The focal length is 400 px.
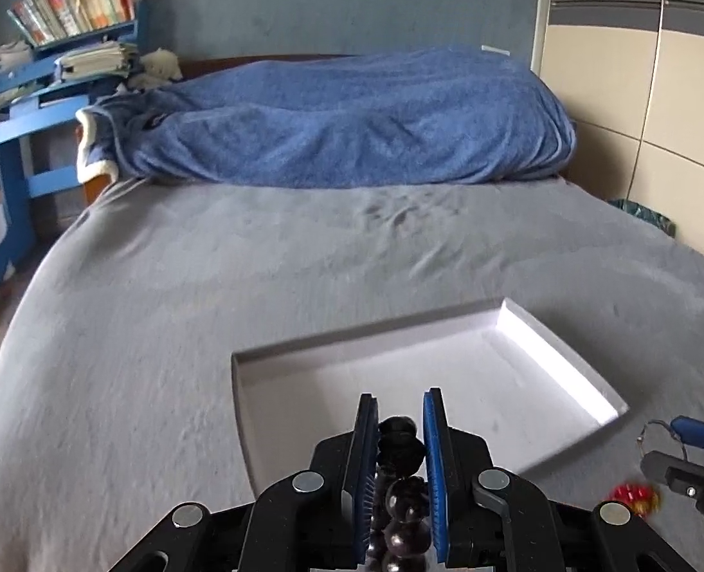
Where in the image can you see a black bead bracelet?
[399, 533]

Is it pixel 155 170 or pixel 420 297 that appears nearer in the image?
pixel 420 297

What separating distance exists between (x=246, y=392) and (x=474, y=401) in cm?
20.2

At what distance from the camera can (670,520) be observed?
0.624 ft

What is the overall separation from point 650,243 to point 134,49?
165.1cm

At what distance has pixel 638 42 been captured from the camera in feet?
3.597

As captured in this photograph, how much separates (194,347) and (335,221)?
0.382 m

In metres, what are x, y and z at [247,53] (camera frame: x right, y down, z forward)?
(-0.480, -0.999, 1.463)

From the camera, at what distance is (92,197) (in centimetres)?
84.3

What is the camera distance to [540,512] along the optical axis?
5.7 centimetres

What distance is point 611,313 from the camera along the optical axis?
45.4 centimetres

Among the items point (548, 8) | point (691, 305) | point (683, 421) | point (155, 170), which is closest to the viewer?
point (683, 421)

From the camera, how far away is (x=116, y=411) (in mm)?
303

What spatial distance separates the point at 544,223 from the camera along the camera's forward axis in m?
0.757

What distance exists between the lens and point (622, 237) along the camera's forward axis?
705 millimetres

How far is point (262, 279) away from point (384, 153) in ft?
1.951

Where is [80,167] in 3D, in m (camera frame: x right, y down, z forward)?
(-0.689, -0.301, 0.792)

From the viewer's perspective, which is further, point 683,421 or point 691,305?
point 691,305
